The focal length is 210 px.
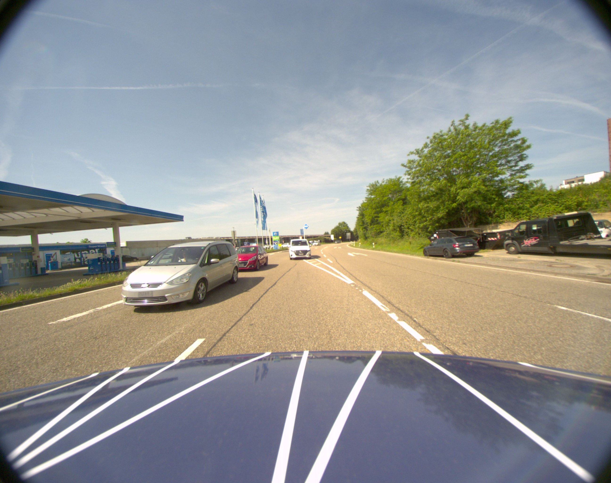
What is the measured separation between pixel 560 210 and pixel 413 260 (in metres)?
12.6

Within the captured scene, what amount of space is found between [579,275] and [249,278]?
42.9 ft

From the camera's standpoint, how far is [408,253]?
20.6 metres

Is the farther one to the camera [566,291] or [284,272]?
[284,272]

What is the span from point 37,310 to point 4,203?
11640 mm

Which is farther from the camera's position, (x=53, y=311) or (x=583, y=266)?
(x=583, y=266)

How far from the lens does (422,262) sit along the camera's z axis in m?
14.3

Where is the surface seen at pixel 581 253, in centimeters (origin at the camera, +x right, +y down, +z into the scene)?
(1342, 47, 1049)

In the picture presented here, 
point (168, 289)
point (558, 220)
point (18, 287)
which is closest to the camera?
point (168, 289)

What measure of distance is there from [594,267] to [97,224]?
119 feet

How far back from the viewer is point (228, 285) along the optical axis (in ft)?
27.9

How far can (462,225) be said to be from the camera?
21965mm

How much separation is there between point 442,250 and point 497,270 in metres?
5.34

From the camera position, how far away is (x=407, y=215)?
28.7 m

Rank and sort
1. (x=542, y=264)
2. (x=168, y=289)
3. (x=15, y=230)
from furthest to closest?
(x=15, y=230)
(x=542, y=264)
(x=168, y=289)

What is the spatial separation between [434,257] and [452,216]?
785cm

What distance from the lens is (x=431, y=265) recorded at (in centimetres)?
1248

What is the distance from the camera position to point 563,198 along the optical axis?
658 inches

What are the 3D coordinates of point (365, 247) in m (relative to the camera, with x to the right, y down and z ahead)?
(9.76, 0.67, 35.43)

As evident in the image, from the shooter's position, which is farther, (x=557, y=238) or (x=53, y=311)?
(x=557, y=238)

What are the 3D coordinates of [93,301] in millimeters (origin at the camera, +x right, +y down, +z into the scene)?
(-7049, 1920, 7102)

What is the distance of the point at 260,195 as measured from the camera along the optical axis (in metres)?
35.5

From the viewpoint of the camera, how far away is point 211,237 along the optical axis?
2802 inches
